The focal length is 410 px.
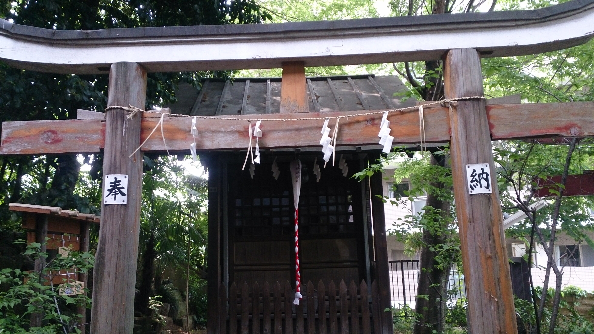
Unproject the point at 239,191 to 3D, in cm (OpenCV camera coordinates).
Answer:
(-110, 47, 793)

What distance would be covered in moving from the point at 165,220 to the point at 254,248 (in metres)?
2.90

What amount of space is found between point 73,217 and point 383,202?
13.7 feet

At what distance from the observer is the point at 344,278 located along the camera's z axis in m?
7.59

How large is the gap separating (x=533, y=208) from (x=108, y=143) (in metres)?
4.95

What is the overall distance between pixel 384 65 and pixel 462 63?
31.0 feet

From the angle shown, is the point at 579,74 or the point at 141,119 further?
the point at 579,74

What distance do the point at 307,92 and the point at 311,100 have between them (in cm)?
68

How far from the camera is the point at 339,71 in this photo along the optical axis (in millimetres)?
13438

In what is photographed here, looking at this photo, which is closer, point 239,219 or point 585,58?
point 585,58

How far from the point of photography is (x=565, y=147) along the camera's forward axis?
579 cm

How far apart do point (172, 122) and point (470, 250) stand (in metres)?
3.00

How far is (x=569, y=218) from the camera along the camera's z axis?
234 inches

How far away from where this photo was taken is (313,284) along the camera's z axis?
24.9 ft

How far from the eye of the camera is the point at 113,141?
3.82 metres

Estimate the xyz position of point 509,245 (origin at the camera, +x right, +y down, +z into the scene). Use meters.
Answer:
(8.70, 3.19, 16.72)

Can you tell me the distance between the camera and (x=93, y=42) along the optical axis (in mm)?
3975

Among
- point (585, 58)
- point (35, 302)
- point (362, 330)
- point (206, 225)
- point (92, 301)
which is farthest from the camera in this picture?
point (206, 225)

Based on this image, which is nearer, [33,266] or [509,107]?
[509,107]

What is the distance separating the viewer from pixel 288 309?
6.52 meters

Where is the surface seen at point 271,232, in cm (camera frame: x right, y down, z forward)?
(-48, 125, 780)

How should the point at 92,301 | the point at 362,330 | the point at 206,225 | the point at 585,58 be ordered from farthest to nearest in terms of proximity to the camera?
1. the point at 206,225
2. the point at 362,330
3. the point at 585,58
4. the point at 92,301

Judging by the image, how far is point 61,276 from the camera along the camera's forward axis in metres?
4.84
